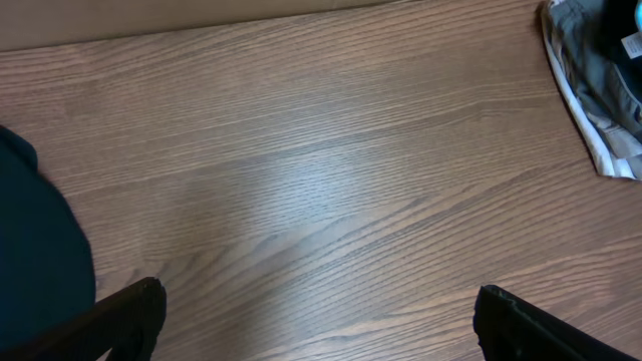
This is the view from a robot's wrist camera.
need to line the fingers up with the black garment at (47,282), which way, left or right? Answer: Left.
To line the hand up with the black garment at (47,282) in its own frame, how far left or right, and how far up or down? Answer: Left: 26.7 cm / down: 15.5 cm.
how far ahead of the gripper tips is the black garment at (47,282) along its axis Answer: About 16.7 cm.
